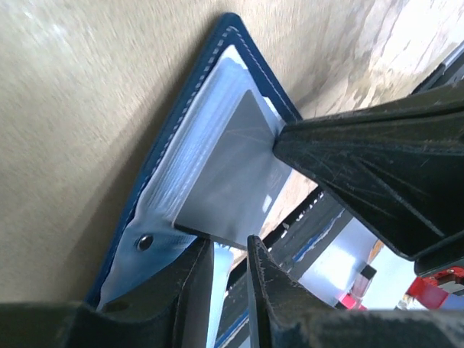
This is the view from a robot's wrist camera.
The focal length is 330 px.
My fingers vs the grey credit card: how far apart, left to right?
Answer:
Right 0.6cm
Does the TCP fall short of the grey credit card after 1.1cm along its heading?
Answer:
Yes
